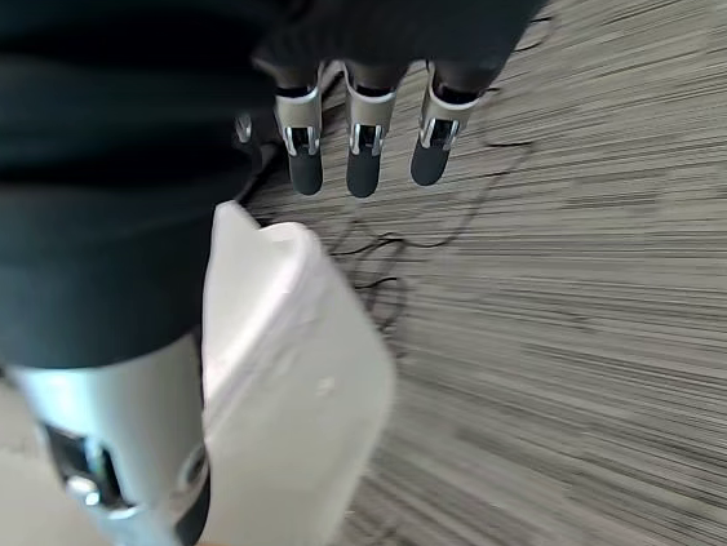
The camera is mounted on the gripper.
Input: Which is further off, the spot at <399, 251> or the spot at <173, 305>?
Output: The spot at <399, 251>
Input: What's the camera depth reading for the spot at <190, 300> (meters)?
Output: 0.068 m
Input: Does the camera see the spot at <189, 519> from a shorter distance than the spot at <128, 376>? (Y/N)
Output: N
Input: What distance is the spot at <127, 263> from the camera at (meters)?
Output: 0.054 m
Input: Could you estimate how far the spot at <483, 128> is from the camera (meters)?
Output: 0.928 m
